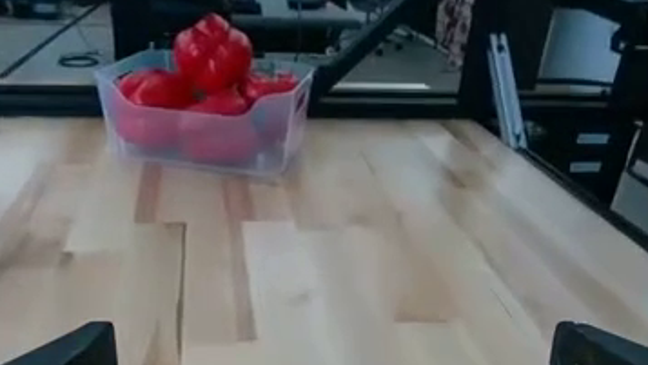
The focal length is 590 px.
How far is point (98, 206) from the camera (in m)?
0.49
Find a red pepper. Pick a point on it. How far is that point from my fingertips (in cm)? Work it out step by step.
Where the fingertips would meet: at (339, 346), depth ≈ 11.0 cm
Red pepper: at (213, 46), depth ≈ 57.7 cm
Forward = object depth - fingertip depth = 57.7 - 11.0 = 46.7 cm
Right of the fingertips ≈ -8.0 cm
Down from the fingertips ≈ -21.3 cm
Total distance = √(forward² + right² + down²) = √(46.7² + (-8.0)² + (-21.3)²) = 51.9 cm
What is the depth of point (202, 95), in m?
0.59
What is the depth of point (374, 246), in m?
0.46
